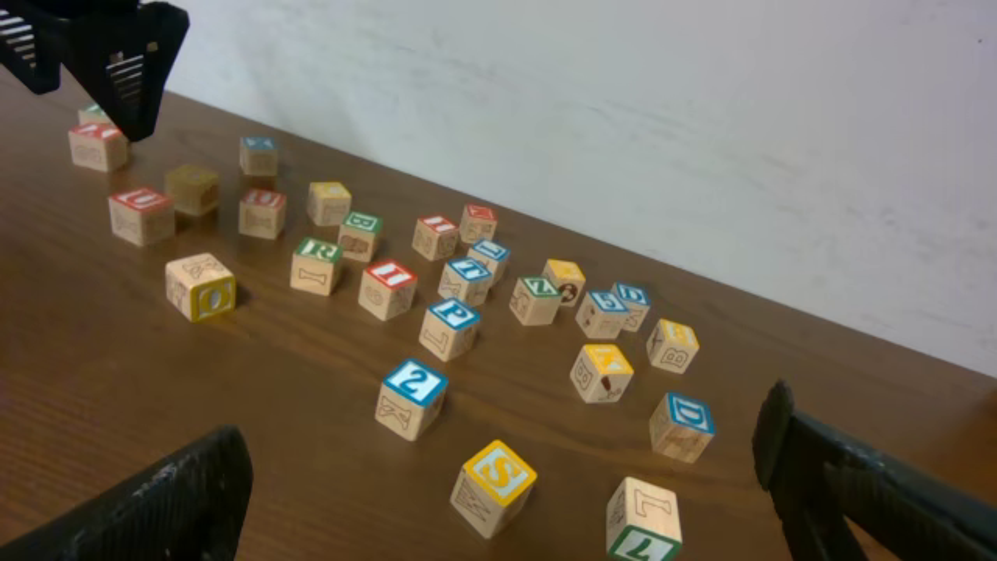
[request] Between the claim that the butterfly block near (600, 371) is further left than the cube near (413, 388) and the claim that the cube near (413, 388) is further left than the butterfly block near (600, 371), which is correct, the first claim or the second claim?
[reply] the second claim
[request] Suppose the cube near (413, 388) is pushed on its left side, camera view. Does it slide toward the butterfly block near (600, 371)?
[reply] yes
